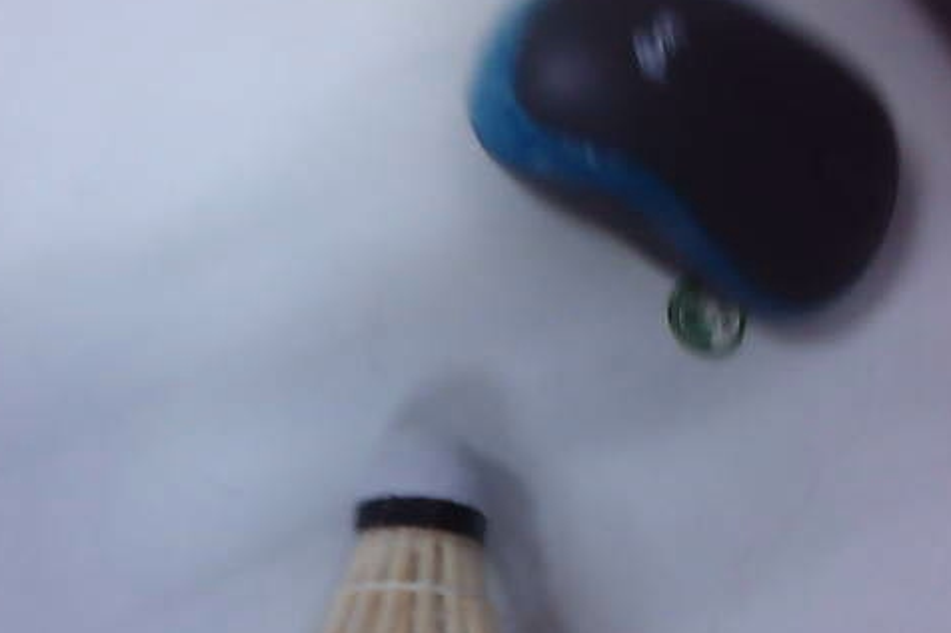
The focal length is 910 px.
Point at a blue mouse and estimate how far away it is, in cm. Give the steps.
Position in the image: (638, 90)
Edge pixels: (507, 16), (883, 235)
Apparent size = √((883 - 507)² + (235 - 16)²) = 435 px
Actual size ≈ 9.3 cm
Depth = focal length × actual size / apparent size = 910 × 9.3 / 435 = 19.5 cm
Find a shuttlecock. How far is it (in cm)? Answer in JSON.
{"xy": [410, 626], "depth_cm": 16.0}
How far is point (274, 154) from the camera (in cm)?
21.1
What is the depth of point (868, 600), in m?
0.197
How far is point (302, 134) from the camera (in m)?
0.213
